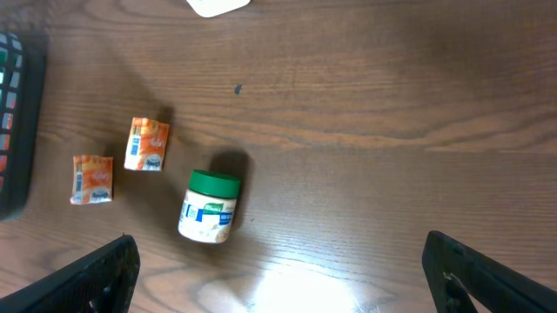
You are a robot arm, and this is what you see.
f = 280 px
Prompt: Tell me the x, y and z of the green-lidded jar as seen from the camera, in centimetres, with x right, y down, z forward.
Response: (-7.7, 4.3, 34.9)

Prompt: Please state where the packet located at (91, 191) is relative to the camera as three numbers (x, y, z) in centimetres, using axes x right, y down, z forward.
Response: (-28.2, 5.6, 43.0)

